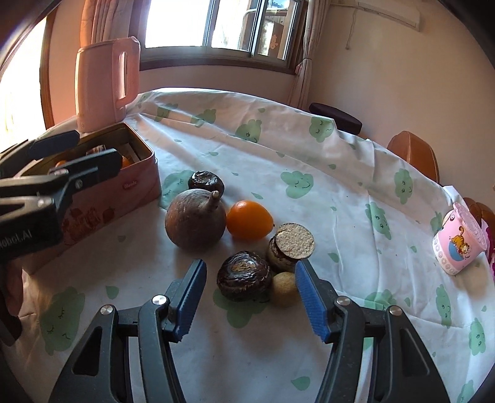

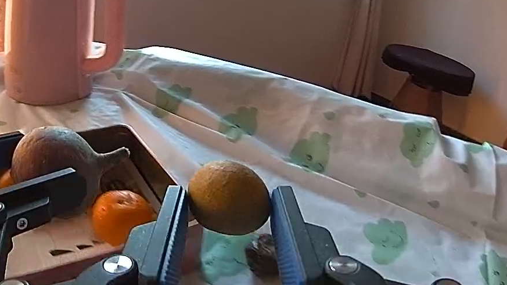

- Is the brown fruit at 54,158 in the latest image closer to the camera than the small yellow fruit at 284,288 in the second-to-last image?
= No
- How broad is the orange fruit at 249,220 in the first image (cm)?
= 3.6
